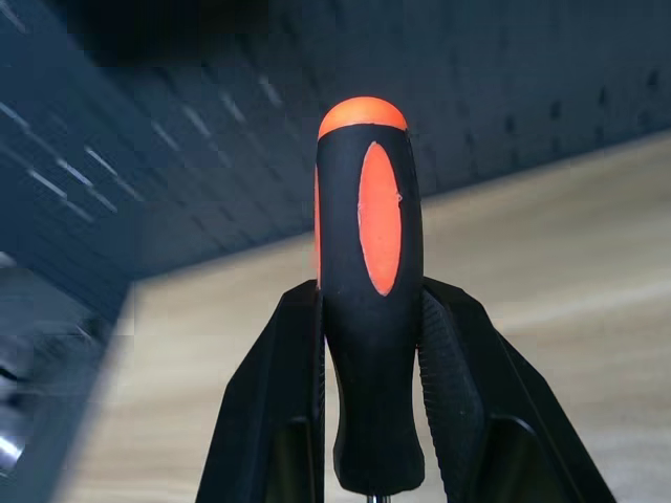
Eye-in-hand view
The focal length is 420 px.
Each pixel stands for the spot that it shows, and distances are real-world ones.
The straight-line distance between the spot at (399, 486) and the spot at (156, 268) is 13.9in.
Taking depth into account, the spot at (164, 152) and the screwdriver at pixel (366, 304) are 9.8in apart.
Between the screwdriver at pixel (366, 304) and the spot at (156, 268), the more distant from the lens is the spot at (156, 268).
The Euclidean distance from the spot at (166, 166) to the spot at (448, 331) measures 10.7in.
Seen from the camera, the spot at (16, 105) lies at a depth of 10.3in.
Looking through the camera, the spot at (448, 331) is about 2.9in away.
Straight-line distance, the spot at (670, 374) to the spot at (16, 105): 15.4in.
